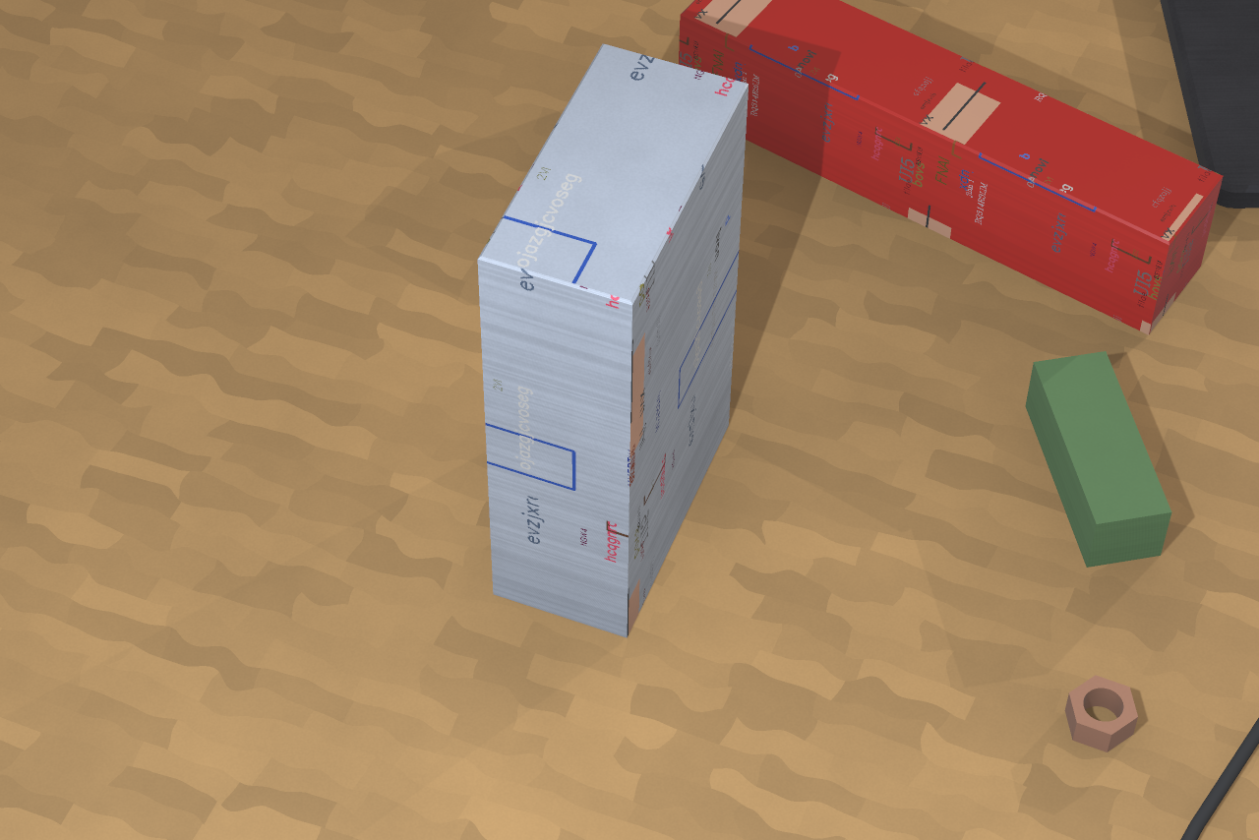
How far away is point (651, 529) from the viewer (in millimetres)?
881

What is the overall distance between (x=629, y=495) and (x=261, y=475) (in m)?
0.157

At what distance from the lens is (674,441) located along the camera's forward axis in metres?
0.874

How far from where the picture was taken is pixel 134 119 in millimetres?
1040

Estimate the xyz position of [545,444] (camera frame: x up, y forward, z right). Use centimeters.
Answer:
(-0.7, 83.3, -2.5)

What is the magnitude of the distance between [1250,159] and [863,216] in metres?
0.142

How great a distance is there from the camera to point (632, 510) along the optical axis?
84.7 centimetres

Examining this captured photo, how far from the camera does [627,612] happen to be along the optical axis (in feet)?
2.895

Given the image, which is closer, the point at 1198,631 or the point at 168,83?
the point at 1198,631

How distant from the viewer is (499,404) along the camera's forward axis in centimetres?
82.7

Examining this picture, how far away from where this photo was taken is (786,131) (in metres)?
1.019

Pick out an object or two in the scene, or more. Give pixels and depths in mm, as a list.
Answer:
- box (611, 334): 784 mm

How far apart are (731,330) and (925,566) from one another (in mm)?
99

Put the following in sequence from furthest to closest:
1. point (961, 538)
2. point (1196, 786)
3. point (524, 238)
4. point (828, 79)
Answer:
point (828, 79), point (961, 538), point (1196, 786), point (524, 238)

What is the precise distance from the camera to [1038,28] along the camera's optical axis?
107.7cm

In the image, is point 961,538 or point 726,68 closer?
point 961,538

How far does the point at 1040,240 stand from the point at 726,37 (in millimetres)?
134

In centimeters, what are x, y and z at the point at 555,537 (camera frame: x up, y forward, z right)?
(-3.6, 86.7, -2.3)
